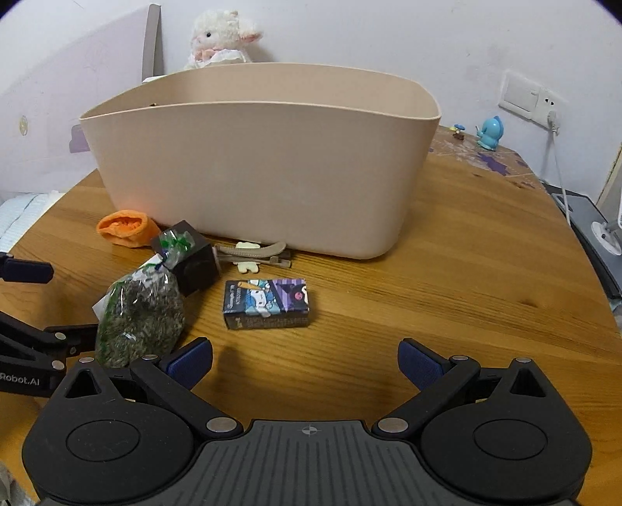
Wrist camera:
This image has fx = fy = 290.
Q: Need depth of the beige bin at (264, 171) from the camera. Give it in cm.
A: around 17.0 cm
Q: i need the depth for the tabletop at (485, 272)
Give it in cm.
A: around 22.0 cm
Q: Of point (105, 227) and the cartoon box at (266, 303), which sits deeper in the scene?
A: point (105, 227)
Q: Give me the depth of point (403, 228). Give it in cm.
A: around 25.4 cm
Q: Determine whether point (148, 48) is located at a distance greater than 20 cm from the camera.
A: yes
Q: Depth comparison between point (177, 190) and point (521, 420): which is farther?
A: point (177, 190)
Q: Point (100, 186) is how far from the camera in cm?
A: around 30.1 cm
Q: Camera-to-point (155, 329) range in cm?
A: around 13.5 cm
